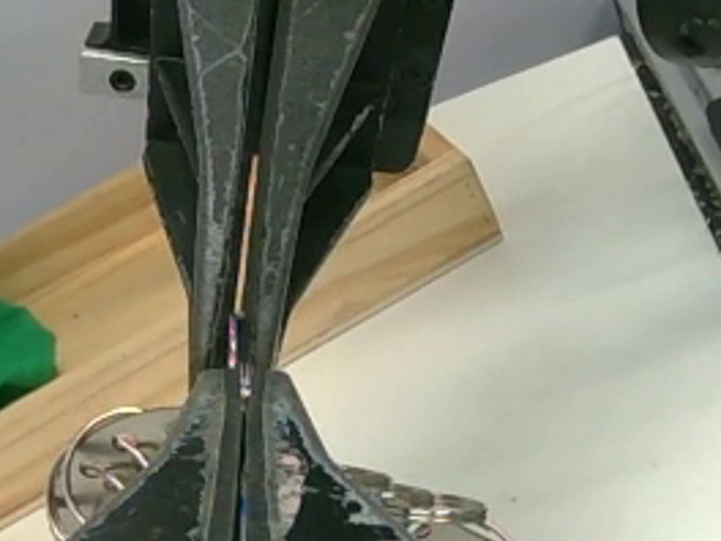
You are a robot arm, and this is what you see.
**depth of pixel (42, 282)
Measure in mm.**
719 mm

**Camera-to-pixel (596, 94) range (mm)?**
643 mm

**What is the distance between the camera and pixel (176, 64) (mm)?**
216 mm

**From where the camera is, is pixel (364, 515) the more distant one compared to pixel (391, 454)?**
no

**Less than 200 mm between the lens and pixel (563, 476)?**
no

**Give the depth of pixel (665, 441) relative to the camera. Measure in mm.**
413 mm

